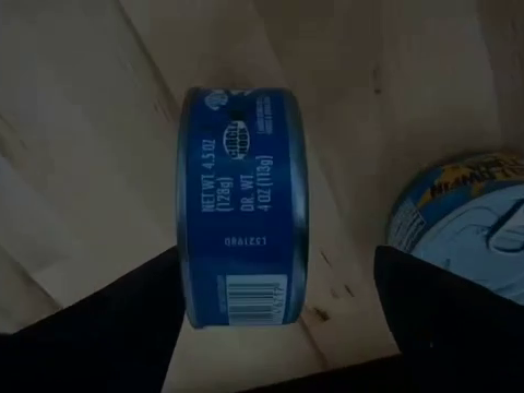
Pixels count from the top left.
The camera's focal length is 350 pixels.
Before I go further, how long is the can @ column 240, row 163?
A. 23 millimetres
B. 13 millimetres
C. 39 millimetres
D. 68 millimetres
D.
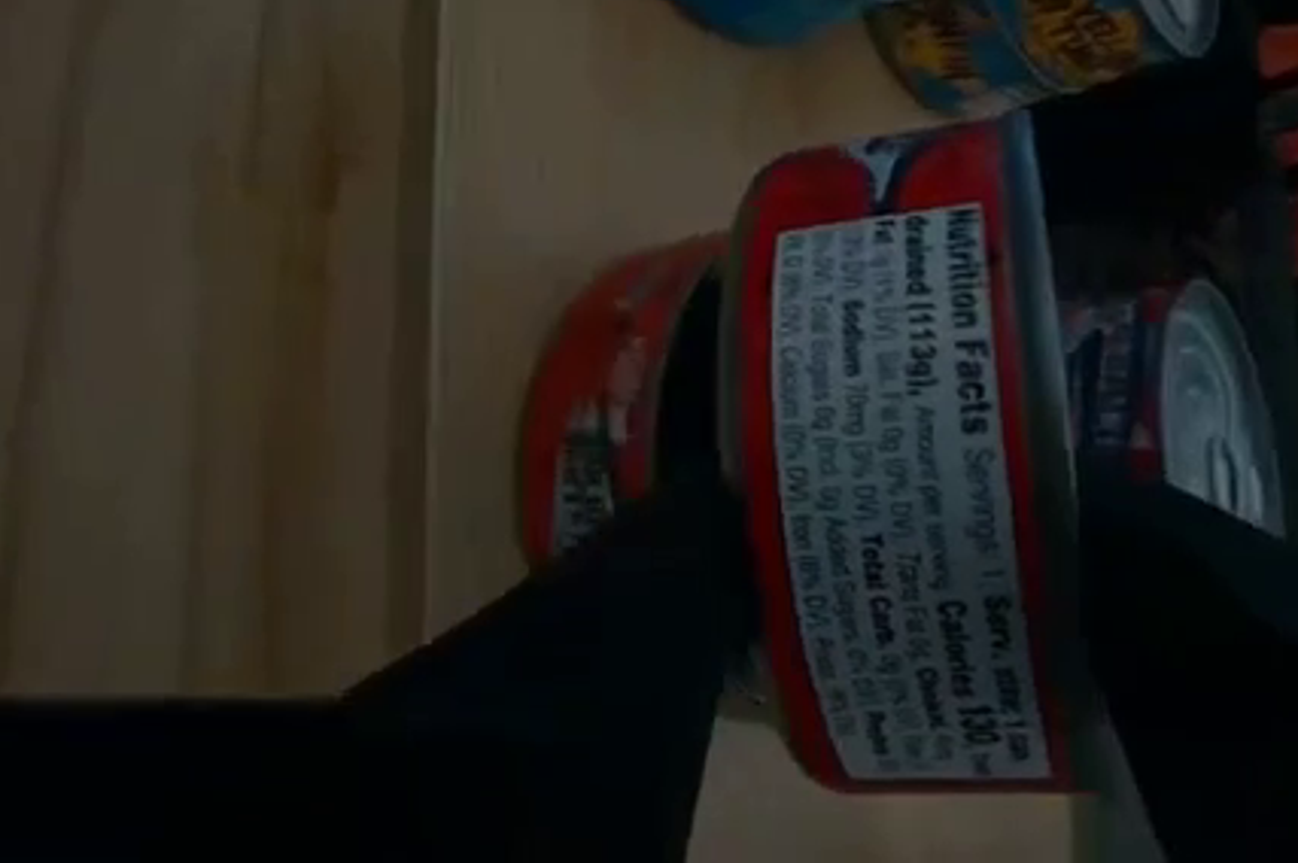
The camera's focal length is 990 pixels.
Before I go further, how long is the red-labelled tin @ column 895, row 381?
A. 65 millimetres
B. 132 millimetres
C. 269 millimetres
A.
